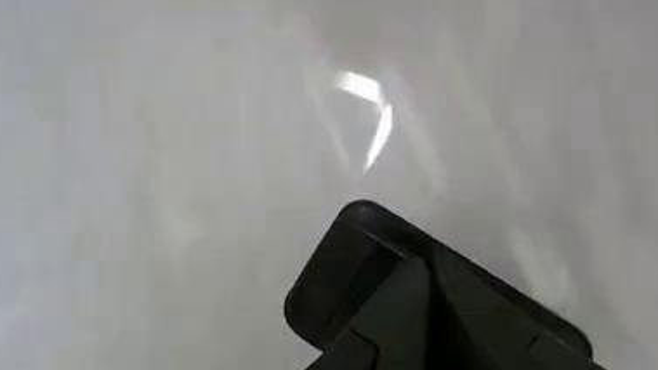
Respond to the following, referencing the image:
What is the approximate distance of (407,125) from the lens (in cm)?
19.8

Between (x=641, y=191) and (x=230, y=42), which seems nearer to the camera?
(x=641, y=191)

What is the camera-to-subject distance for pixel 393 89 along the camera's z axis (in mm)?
200

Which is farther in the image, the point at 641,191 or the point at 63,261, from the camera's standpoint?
the point at 63,261

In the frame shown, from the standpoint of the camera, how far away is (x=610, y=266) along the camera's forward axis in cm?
17.9

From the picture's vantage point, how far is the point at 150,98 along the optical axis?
215mm

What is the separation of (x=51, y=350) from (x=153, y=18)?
12.6cm

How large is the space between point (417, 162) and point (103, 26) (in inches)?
5.16

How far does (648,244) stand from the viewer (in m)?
0.178

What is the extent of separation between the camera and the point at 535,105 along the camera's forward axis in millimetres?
191

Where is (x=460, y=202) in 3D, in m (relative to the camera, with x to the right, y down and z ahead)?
(0.046, 0.006, 0.190)

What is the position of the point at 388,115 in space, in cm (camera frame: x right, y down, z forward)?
(2.1, -2.5, 19.9)

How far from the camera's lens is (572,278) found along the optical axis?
180mm

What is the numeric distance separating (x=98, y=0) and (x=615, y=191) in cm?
20.4

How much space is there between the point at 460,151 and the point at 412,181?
0.020 metres

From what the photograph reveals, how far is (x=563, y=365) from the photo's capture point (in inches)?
2.45

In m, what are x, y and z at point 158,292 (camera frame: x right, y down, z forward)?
(-0.059, 0.038, 0.204)

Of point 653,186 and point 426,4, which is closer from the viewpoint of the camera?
point 653,186

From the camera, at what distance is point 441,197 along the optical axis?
0.629 ft

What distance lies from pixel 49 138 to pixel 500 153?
16.6 cm
